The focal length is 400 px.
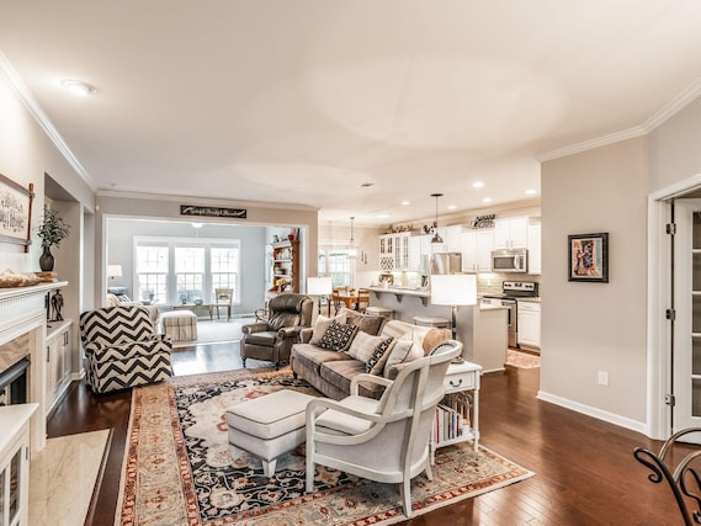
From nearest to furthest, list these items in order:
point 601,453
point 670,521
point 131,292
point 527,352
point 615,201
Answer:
point 670,521, point 601,453, point 615,201, point 527,352, point 131,292

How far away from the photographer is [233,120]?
10.4 ft

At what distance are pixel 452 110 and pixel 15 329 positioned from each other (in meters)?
3.34

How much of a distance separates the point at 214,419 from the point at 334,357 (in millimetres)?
1308

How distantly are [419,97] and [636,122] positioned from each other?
1975 millimetres

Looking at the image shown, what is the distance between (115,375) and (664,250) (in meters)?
5.46

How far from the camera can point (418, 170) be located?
486cm

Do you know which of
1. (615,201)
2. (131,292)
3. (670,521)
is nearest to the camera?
(670,521)

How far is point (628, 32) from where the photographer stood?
82.1 inches

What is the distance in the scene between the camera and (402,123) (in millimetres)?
3295

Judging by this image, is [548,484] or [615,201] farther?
[615,201]

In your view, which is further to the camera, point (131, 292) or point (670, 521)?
point (131, 292)

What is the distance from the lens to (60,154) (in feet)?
12.2

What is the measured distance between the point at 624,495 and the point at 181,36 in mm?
3715

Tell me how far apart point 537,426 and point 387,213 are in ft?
18.9

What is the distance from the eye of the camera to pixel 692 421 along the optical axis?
3.33 m

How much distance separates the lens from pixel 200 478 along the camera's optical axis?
2.62m

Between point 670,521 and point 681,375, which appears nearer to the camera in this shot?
point 670,521

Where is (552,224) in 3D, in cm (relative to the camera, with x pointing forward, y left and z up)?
(424, -211, 40)

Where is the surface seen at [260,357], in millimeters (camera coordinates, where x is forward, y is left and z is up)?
(5423, 1245, -1307)

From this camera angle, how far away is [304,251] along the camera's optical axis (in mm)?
7631

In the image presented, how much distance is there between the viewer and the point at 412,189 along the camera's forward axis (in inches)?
236

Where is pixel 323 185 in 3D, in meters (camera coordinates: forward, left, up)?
(5.63, 0.39, 1.11)
